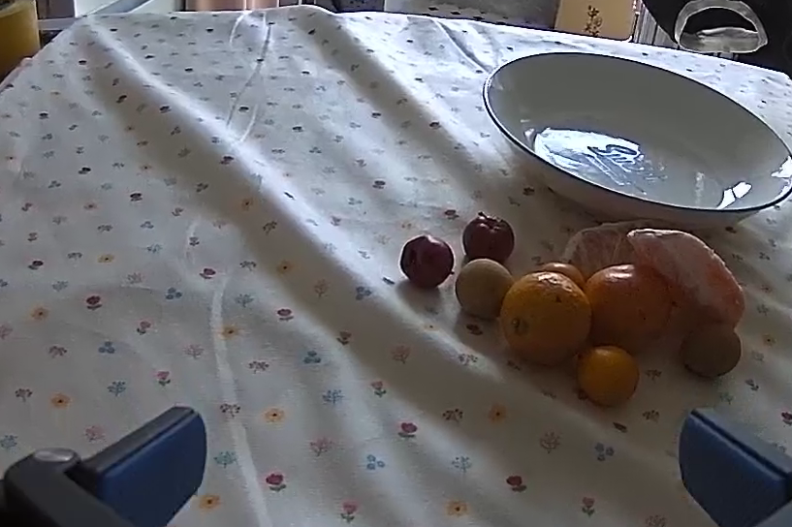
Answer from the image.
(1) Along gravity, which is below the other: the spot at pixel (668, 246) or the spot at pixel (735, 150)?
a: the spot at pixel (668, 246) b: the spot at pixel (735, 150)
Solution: b: the spot at pixel (735, 150)
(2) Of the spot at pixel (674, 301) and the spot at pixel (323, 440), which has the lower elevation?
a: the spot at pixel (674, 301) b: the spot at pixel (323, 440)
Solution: b: the spot at pixel (323, 440)
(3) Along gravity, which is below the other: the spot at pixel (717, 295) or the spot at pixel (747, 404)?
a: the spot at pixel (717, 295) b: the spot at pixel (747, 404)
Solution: b: the spot at pixel (747, 404)
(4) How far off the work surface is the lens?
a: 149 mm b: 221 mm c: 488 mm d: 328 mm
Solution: b: 221 mm
